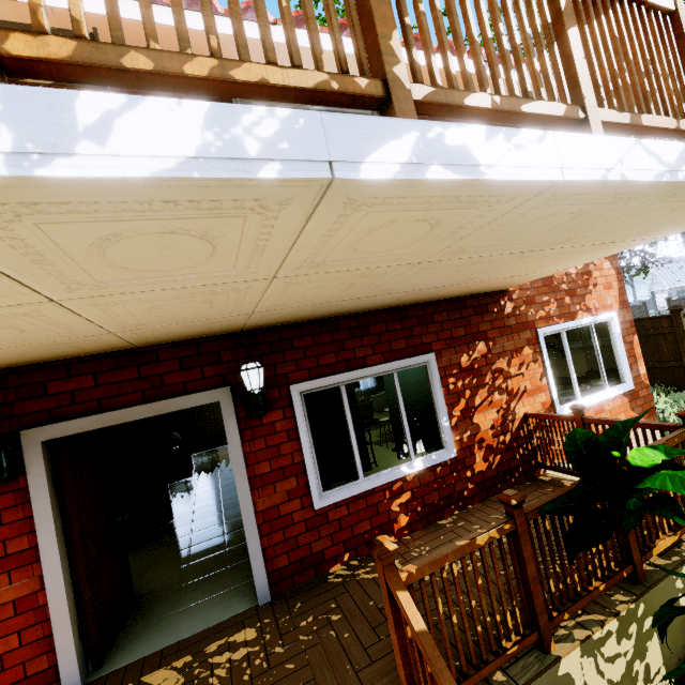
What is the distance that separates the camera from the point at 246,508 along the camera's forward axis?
3.54 meters

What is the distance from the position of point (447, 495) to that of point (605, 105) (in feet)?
13.8

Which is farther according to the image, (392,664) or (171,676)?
(171,676)

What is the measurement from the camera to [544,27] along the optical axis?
1.60 meters

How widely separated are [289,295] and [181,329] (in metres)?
1.09

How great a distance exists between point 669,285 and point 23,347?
68090 millimetres

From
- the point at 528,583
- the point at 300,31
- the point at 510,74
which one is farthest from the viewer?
the point at 300,31

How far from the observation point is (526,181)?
1.31 m

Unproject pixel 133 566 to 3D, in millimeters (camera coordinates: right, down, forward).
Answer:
(-2964, 3176, 4852)

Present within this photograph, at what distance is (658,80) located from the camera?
6.25ft

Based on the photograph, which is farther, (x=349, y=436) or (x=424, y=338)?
(x=424, y=338)

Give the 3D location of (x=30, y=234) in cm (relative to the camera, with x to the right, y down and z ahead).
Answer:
(-87, -30, 96)

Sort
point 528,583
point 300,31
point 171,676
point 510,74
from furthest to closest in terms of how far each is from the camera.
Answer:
point 300,31, point 171,676, point 528,583, point 510,74

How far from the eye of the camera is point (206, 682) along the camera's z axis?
271 cm

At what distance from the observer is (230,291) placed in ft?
6.61

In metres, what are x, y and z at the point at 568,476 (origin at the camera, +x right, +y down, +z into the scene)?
(3.49, 2.07, 5.28)

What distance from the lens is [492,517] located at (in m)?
4.19

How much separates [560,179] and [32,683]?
16.7 ft

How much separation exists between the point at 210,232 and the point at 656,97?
8.09 ft

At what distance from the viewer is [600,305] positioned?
238 inches

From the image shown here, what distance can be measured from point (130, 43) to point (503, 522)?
5335mm

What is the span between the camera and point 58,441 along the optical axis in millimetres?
3170

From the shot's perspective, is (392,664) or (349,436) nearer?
(392,664)
